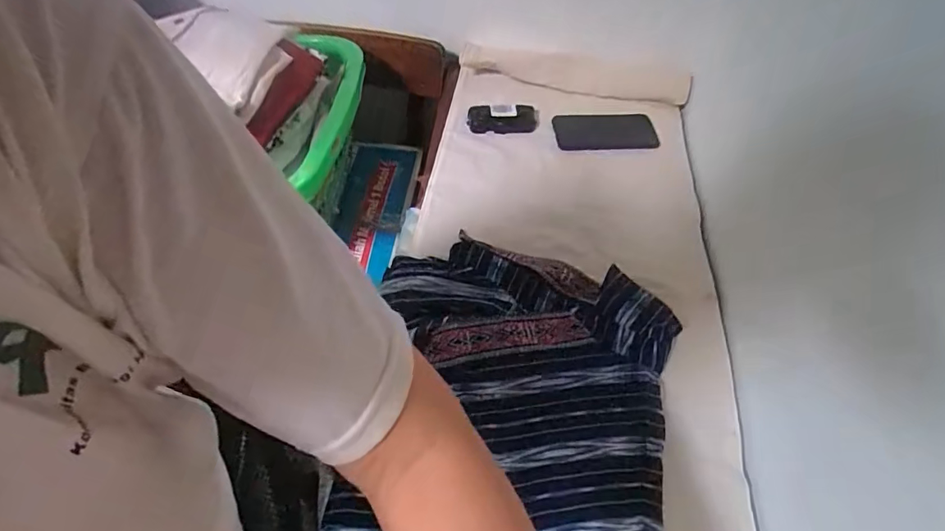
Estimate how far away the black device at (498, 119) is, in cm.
79.8
